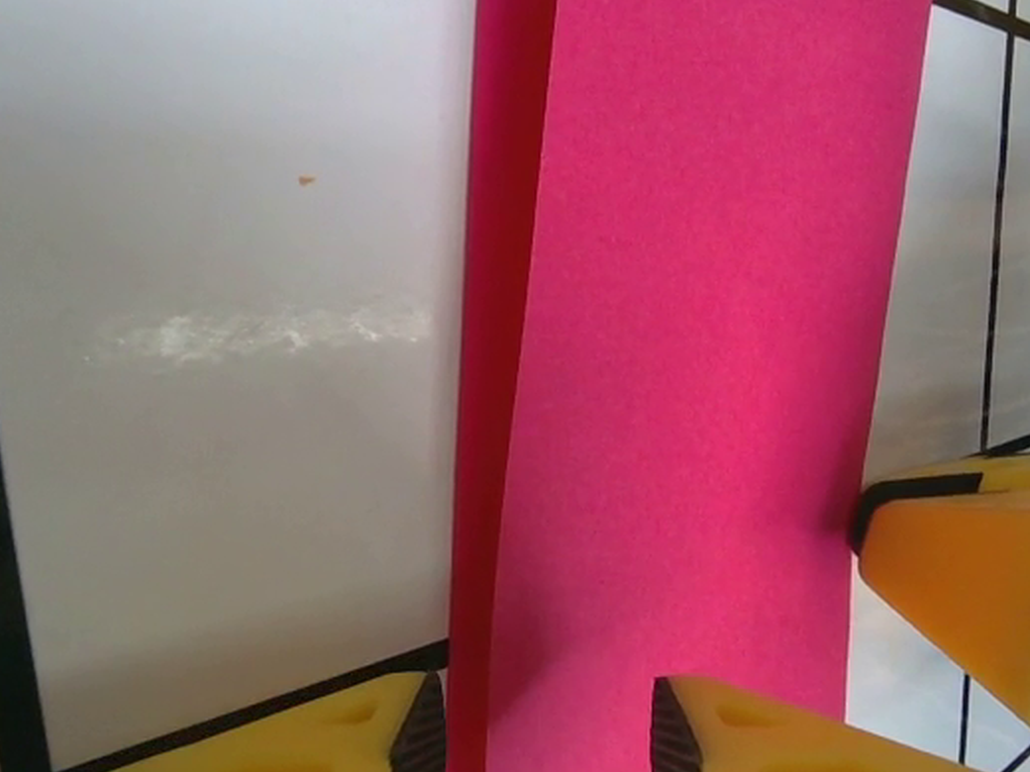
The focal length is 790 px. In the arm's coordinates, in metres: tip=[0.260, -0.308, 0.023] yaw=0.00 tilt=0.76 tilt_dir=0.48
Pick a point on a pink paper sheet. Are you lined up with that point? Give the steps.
Pink paper sheet: pixel (735, 82)
Going straight down, the gripper lands at: (493, 677)
Offset right in the picture ≈ 0.045 m
Offset up in the picture ≈ 0.082 m
Picture right, in the arm's axes = (cos(yaw), sin(yaw)) = (cos(0.00), sin(0.00)) = (1.000, 0.000)
Picture up, in the arm's axes = (-sin(yaw), cos(yaw)) = (0.000, 1.000)
Move = offset right × picture right + offset up × picture up = 0.045 × (1.000, 0.000) + 0.082 × (0.000, 1.000) = (0.045, 0.082) m
Target = tip + move = (0.260, -0.308) + (0.045, 0.082) = (0.305, -0.226) m
Length of the move = √(0.045² + 0.082²) = 0.094 m
Lined up (within 0.02 m)? 0.094 ≥ 0.02, so no
